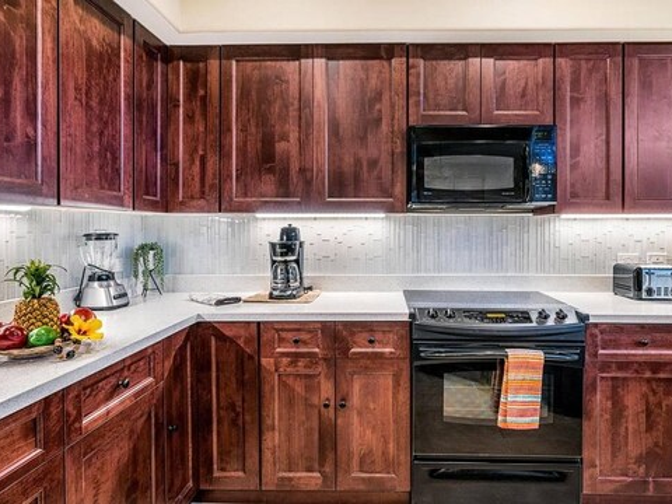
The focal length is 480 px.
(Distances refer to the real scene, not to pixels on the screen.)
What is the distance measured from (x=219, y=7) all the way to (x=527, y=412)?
2.37 metres

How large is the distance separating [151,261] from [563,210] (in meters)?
2.22

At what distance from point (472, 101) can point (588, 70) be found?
609 mm

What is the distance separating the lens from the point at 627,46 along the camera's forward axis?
91.7 inches

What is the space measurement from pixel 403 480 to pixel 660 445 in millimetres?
1150

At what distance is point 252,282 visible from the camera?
2817mm

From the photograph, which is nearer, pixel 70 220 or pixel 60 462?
pixel 60 462

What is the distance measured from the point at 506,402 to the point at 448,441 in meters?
0.32

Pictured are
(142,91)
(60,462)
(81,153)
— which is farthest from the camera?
(142,91)

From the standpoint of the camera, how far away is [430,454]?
213 centimetres

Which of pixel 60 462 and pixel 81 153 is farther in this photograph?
pixel 81 153

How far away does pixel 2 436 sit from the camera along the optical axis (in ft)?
3.80

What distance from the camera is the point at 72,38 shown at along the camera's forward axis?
1.82 meters

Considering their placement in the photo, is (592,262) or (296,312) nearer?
(296,312)

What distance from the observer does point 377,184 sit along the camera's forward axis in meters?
2.44

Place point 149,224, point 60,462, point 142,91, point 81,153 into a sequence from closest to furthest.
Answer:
1. point 60,462
2. point 81,153
3. point 142,91
4. point 149,224

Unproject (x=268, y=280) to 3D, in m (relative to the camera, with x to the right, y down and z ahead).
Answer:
(-0.39, 0.17, 2.81)

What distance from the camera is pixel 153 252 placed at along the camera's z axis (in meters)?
2.74

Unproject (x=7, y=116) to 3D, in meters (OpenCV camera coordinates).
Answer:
(-0.99, -0.41, 1.52)

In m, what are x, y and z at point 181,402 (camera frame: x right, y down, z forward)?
(-0.66, 0.65, 2.12)

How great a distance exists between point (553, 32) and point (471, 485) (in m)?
2.16

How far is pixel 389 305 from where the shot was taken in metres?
2.31

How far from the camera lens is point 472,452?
6.91 ft
